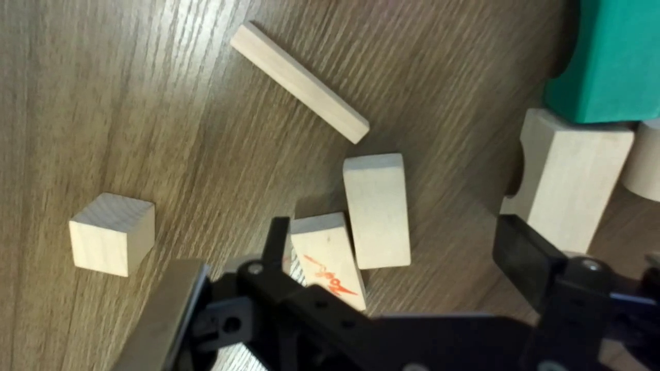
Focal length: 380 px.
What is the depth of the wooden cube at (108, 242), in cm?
20.0
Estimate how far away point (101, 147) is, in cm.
19.5
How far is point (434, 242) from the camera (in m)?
0.21
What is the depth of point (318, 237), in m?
0.19
